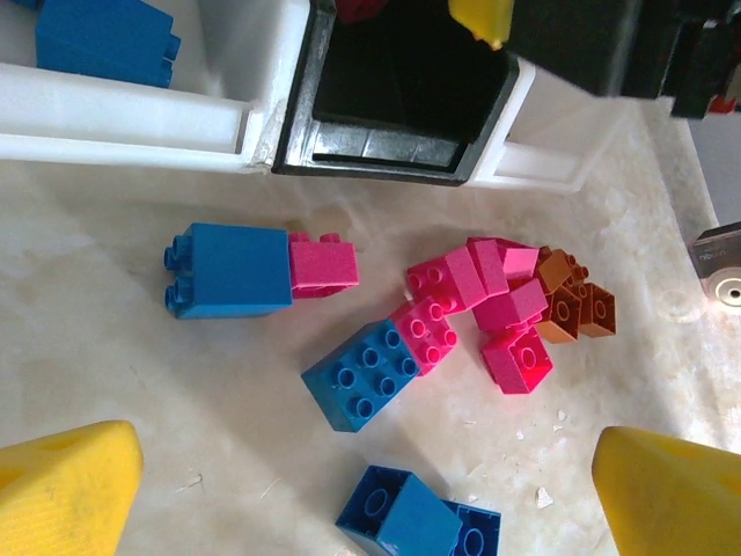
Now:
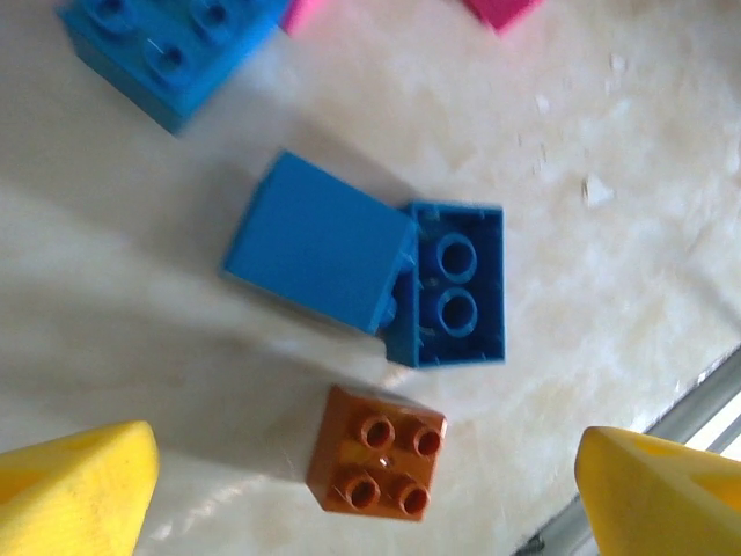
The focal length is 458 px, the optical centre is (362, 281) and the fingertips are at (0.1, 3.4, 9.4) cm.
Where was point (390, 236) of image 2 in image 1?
[450, 531]
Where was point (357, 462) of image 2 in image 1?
out of view
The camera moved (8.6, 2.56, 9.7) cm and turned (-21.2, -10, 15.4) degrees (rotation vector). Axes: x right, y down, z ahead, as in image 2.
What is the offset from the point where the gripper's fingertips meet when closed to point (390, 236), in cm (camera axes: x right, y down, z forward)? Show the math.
Same point in image 1: (450, 531)
Lens distortion: small
Without the rotation = (450, 531) rotated by (21.2, 10, -15.4) degrees = (561, 310)
Parallax in x = 561 - 390 = 171 px
Pixels from centre = 561 - 362 = 199 px
Depth = (focal length * move right - pixels from centre * move ahead) / parallax = (458 * 8.6 - 199 * 9.7) / 171 = (3938.8 - 1930.3) / 171 = 2008.5 / 171 = 11.7 cm
Right of the camera = (x - centre x) * depth / focal length = (390 - 362) * 11.7 / 458 = 0.7 cm
Down from the camera = (y - centre y) * depth / focal length = (236 - 281) * 11.7 / 458 = -1.1 cm
Offset = (right, down, depth) - fingertips = (0.7, -1.1, 11.7) - (0.1, 3.4, 9.4) = (0.6, -4.5, 2.3) cm
If I closed now, would that point be between the fingertips? no
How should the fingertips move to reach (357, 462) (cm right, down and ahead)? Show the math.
Same point in image 1: out of view, so can't triangulate
Depth ≈ 12.4 cm
Right of the camera = (x - centre x) * depth / focal length = (357 - 362) * 12.4 / 458 = -0.1 cm
Down from the camera = (y - centre y) * depth / focal length = (462 - 281) * 12.4 / 458 = 4.9 cm
Offset = (right, down, depth) - fingertips = (-0.1, 4.9, 12.4) - (0.1, 3.4, 9.4) = (-0.2, 1.5, 3.0) cm
If I closed now, would that point be between the fingertips? no
